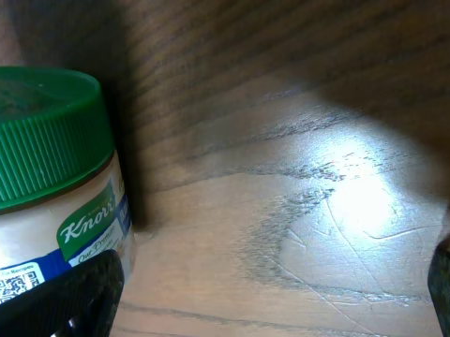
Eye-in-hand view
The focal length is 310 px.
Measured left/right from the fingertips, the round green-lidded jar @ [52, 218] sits 6.1 cm left.
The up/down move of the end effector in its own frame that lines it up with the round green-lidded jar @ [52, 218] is 2.3 cm up.
